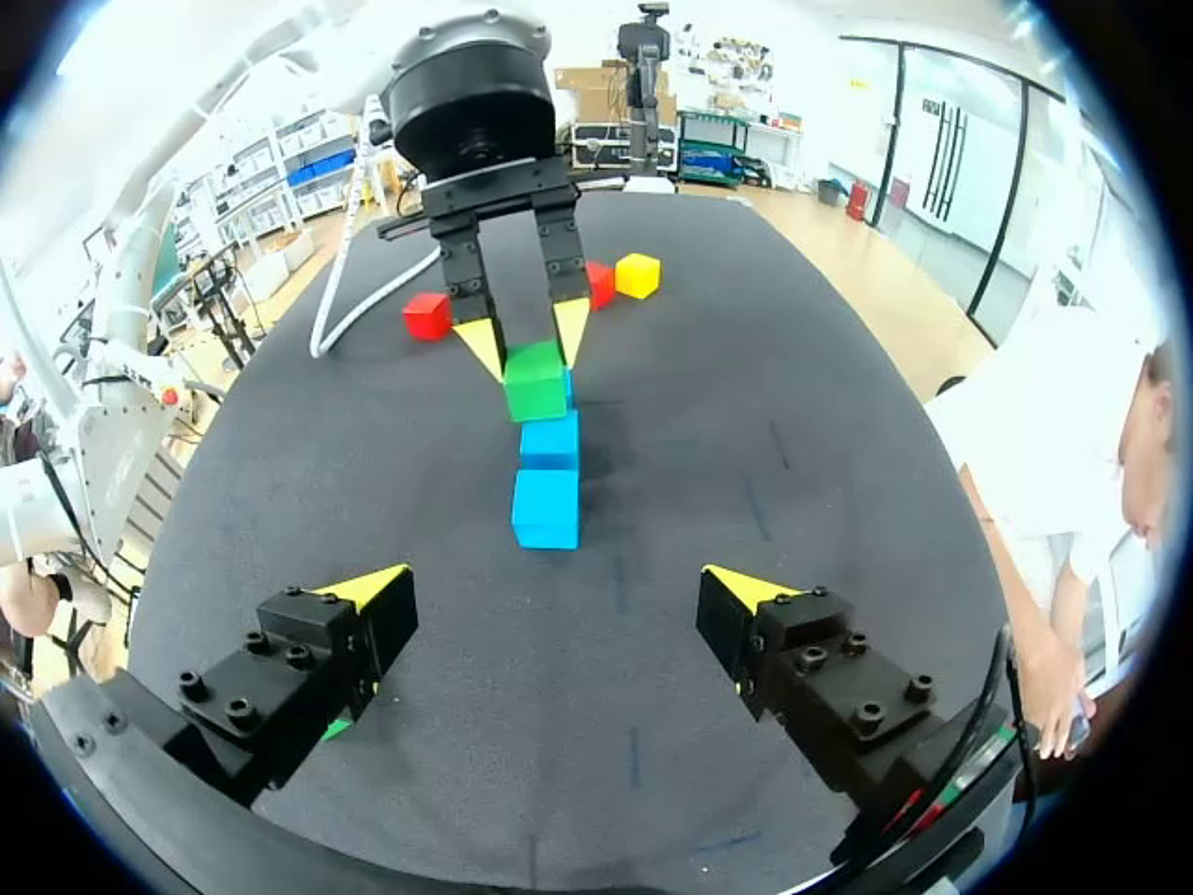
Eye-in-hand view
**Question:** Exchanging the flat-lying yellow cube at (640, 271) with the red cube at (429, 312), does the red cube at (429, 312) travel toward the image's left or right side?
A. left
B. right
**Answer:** B.

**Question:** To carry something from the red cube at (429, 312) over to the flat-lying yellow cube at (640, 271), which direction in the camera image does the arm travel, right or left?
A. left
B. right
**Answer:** B.

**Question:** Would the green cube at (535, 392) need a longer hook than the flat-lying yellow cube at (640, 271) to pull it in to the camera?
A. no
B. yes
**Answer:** A.

